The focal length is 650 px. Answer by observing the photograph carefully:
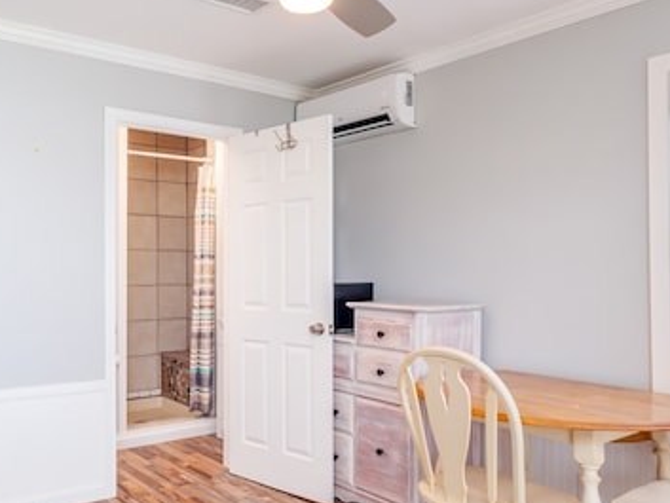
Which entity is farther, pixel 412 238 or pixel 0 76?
pixel 412 238

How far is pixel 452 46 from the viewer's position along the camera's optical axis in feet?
11.4

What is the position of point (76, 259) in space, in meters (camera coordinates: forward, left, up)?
(3.16, 1.32, -0.04)

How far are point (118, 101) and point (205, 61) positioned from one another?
22.1 inches

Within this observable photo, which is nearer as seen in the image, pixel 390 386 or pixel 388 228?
pixel 390 386

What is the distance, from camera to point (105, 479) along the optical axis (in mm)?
3202

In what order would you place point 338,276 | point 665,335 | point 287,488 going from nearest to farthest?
point 665,335 < point 287,488 < point 338,276

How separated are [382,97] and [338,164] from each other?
62cm

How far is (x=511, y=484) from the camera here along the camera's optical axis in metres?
2.37

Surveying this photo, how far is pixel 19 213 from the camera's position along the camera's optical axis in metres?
2.97

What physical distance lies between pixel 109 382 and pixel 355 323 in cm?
132

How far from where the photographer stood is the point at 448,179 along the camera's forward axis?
3.52 metres

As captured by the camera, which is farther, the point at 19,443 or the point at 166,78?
the point at 166,78

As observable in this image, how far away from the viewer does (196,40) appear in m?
3.26

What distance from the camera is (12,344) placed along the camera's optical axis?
2917mm

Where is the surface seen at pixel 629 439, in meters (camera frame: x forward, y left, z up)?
(2.62, -1.10, -0.72)

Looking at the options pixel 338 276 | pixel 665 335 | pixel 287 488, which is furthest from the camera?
pixel 338 276

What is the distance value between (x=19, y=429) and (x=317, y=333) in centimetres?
154

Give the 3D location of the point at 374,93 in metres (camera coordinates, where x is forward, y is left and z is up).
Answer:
(3.68, -0.20, 0.87)

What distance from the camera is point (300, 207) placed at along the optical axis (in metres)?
3.42

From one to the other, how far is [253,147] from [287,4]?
1618 millimetres

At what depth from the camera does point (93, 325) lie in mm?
3203

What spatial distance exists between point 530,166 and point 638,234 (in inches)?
22.9
